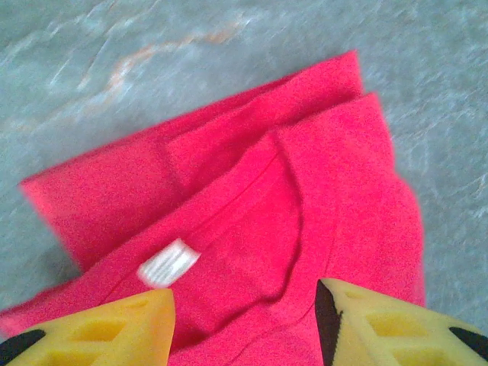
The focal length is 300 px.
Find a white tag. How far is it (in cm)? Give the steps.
Pixel: (168, 264)
Opposite edges: (146, 283), (189, 247)
Size in the image = √((189 - 146)² + (283 - 247)²) = 56 px
Actual size ≈ 2.8 cm
Depth = focal length · actual size / size in the image = 300 · 2.8 / 56 = 15.0 cm
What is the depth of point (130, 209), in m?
0.16
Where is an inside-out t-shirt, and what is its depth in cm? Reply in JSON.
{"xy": [305, 229], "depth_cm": 17.7}
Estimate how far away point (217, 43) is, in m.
0.17
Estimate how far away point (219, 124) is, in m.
0.16
